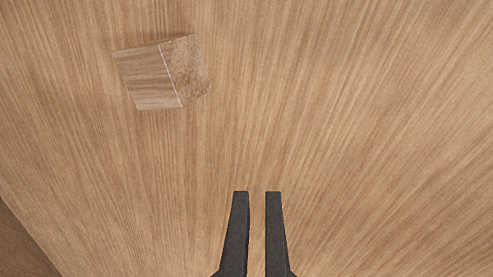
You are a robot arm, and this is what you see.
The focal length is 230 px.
Q: Tell me the sideways offset of the block relative to the end effector. Give it in metres. No need to be exact. Format: JSON Positive means right.
A: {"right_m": -0.06}
Q: Tell me the sideways offset of point <152, 105> relative to the end effector. Give it in metres. No need to be exact. Format: JSON Use signs: + is right.
A: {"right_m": -0.07}
Q: Tell me the sideways offset of point <320, 128> relative to the end effector. Give it in metres. No need to be exact. Format: JSON Count right as positive.
A: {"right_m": 0.04}
Q: Tell me the sideways offset of point <141, 90> relative to the end effector. Give it in metres. No need to be exact. Format: JSON Count right as positive.
A: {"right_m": -0.08}
Q: Report the distance the block lies ahead of the fingertips along the gripper's heading. Give it in metres. No need to be exact. Format: JSON
A: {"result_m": 0.07}
Q: What's the approach distance from the fingertips to point <141, 90> in metres? No need to be exact. Format: JSON
A: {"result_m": 0.08}
Q: Along the viewing direction, how far away is point <320, 128> in metres? No need to be exact. Format: JSON
A: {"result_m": 0.17}
